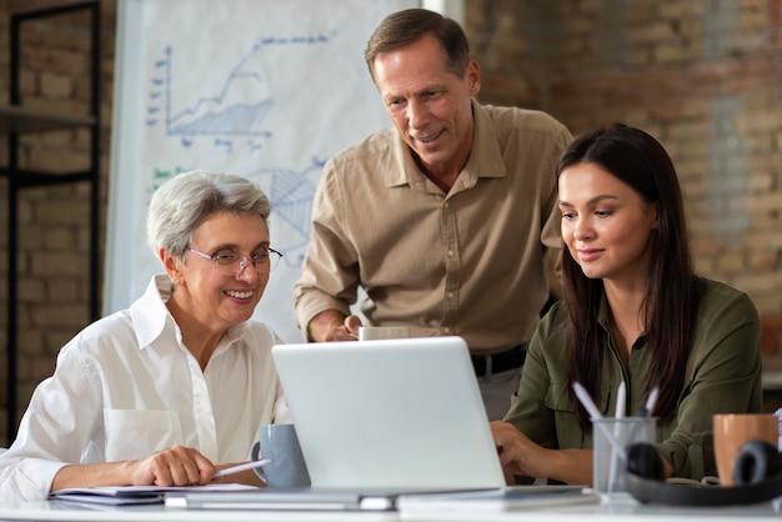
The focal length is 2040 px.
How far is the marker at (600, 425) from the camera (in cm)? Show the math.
Opposite edges: (573, 383), (625, 459)
Real size parallel to the image plane ≈ 13.0 cm
Size in the image = sqrt((625 - 573)^2 + (459 - 383)^2) = 92 px
Distance = focal length * real size / size in the image = 2040 * 13.0 / 92 = 288.3 cm
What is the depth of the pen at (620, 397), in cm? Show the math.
Opposite edges: (622, 380), (619, 419)
Real size parallel to the image plane ≈ 5.5 cm
Size in the image = sqrt((622 - 619)^2 + (419 - 380)^2) = 39 px
Distance = focal length * real size / size in the image = 2040 * 5.5 / 39 = 287.7 cm
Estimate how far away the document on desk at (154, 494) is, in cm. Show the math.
Opposite edges: (49, 495), (256, 490)
Real size parallel to the image plane ≈ 31.4 cm
Size in the image = sqrt((256 - 49)^2 + (495 - 490)^2) = 207 px
Distance = focal length * real size / size in the image = 2040 * 31.4 / 207 = 309.4 cm
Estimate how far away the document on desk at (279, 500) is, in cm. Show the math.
Opposite edges: (164, 499), (394, 500)
Real size parallel to the image plane ≈ 32.2 cm
Size in the image = sqrt((394 - 164)^2 + (500 - 499)^2) = 230 px
Distance = focal length * real size / size in the image = 2040 * 32.2 / 230 = 285.6 cm
